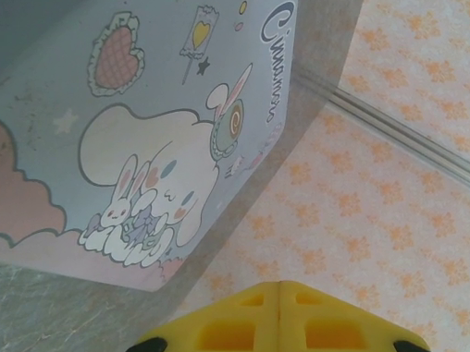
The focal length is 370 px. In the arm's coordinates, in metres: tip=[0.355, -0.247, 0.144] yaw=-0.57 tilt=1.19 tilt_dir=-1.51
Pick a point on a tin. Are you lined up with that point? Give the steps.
Tin: pixel (150, 109)
Going straight down, the gripper lands at: (111, 182)
Offset right in the image ~ 0.023 m
Offset up in the image ~ 0.009 m
Image right, in the arm's axes = (cos(yaw), sin(yaw)) = (cos(-0.57), sin(-0.57)) = (0.842, -0.540)
Image up, in the arm's axes = (-sin(yaw), cos(yaw)) = (0.540, 0.842)
Move = offset right * image right + offset up * image up = 0.023 * (0.842, -0.540) + 0.009 * (0.540, 0.842) = (0.024, -0.005) m
New position = tip + move = (0.355, -0.247) + (0.024, -0.005) = (0.379, -0.252) m
Distance to move = sqrt(0.024**2 + (-0.005)**2) = 0.025 m
Lined up (within 0.02 m)? 0.025 >= 0.02, so no
